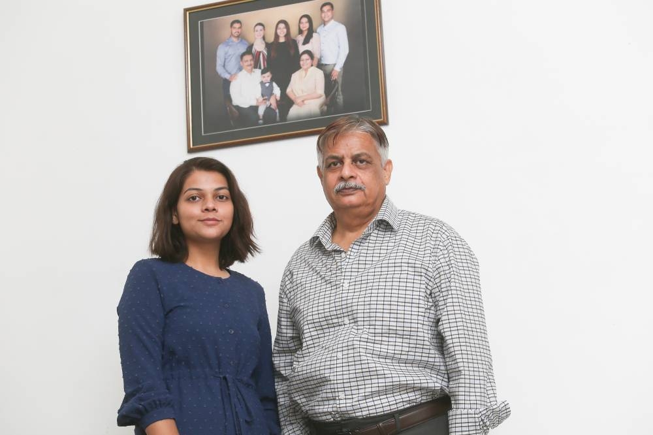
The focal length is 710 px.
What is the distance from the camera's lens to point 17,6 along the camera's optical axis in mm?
3018

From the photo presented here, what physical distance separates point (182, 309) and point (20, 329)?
1316 mm

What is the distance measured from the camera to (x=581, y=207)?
2.31 meters

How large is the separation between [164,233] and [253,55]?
110 cm

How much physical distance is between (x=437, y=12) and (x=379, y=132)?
0.85 m

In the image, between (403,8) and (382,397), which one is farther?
(403,8)

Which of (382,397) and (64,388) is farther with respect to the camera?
(64,388)

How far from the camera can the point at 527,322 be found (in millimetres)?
2289

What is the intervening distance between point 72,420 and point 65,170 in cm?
97

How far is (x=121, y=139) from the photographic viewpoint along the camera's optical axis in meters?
2.80

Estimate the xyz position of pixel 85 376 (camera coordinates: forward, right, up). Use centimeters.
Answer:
(265, -90, -59)

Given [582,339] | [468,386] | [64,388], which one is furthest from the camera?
[64,388]

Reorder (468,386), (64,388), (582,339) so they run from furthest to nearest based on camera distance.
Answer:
(64,388) → (582,339) → (468,386)

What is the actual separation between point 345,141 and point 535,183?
0.80 m

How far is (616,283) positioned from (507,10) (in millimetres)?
1015

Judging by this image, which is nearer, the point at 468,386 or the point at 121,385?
the point at 468,386

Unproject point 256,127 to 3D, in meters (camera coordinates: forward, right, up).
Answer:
(2.65, -0.26, 0.33)

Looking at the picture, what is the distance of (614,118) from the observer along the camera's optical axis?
2344 millimetres

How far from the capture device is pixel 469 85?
249 cm

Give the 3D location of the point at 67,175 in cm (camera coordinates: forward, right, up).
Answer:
(283, -103, 17)

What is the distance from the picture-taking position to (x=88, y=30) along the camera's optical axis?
2.92m

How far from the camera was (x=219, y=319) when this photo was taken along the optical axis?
1771 mm

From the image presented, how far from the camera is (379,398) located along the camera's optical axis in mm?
1646
